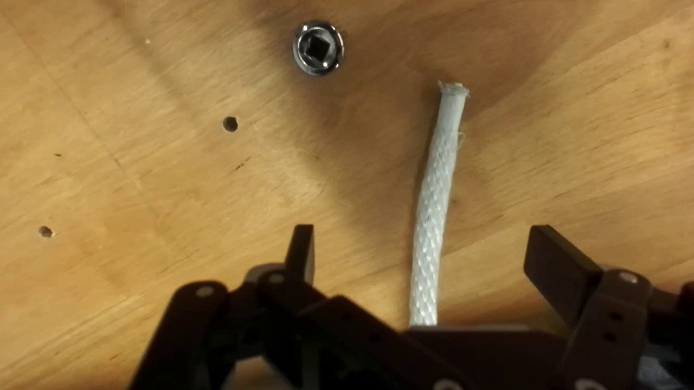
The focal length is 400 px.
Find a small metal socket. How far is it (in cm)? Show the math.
Pixel: (319, 45)
Endpoints: (318, 20), (318, 75)
Size in pixels = 75 - 20 = 55 px
Real size ≈ 2.8 cm
Distance = focal length × real size / size in pixels = 400 × 2.8 / 55 = 20.4 cm
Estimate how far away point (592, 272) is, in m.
0.12
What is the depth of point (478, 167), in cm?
25.4
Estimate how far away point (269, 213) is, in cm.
27.3
